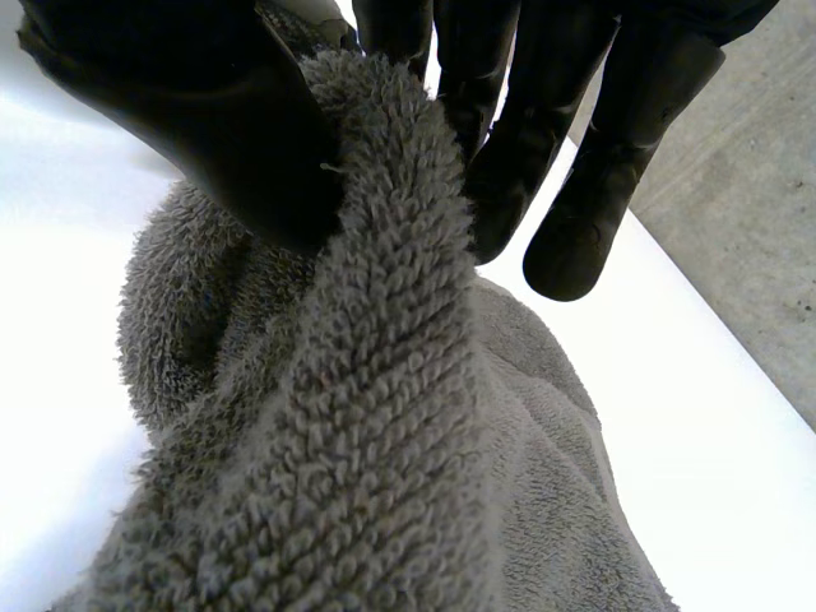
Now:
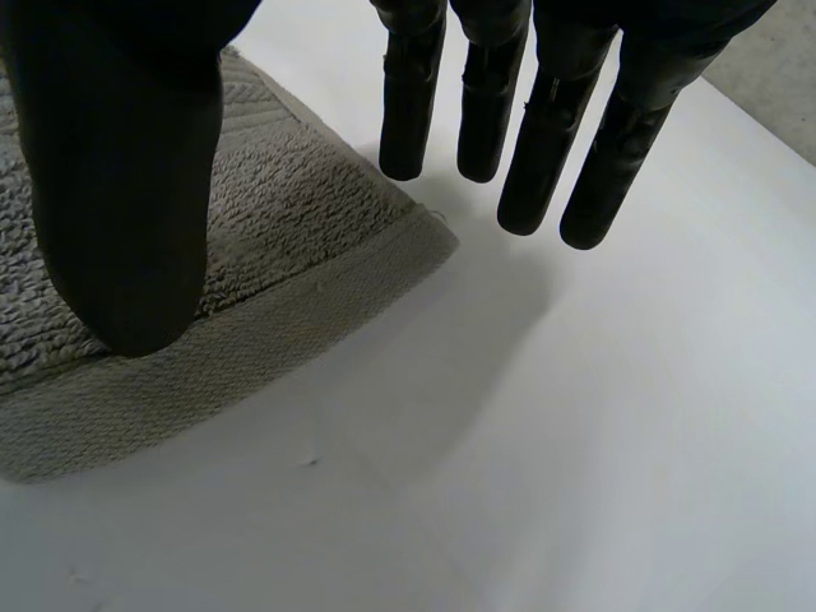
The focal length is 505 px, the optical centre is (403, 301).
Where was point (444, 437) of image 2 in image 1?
out of view
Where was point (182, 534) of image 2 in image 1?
out of view
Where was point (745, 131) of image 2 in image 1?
[800, 445]
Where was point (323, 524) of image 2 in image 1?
out of view
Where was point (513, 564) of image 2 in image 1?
out of view
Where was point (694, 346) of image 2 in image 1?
out of view
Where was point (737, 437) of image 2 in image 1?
out of view
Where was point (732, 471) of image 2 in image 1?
out of view
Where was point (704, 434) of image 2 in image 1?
out of view
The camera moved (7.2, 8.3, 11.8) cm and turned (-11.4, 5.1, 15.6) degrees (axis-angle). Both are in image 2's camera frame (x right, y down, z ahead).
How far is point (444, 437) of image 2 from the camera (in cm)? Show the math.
In image 1: out of view, so can't triangulate
Estimated depth ≈ 13.3 cm
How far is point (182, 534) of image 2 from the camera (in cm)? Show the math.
In image 1: out of view, so can't triangulate
Estimated depth ≈ 9.6 cm
